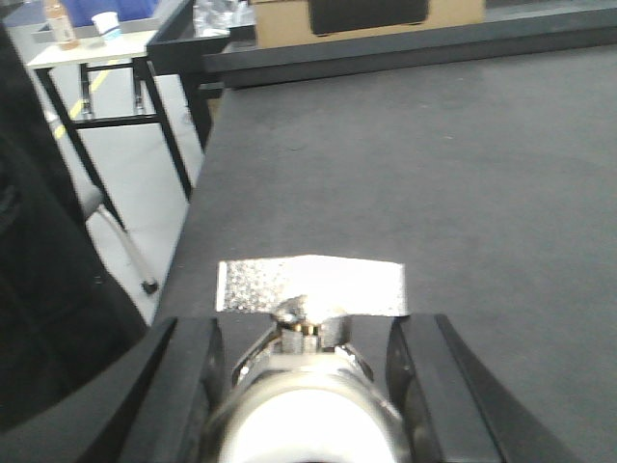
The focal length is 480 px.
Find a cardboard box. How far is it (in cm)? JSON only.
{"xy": [285, 21], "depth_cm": 94.0}
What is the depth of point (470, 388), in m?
0.084
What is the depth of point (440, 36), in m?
0.925
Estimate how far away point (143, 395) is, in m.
0.086
